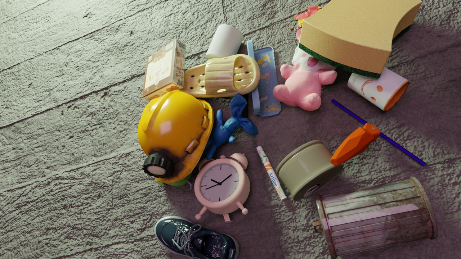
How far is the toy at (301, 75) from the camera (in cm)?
82.8
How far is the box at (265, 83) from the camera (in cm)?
87.8
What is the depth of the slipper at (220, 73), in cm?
86.7
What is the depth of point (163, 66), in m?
0.944
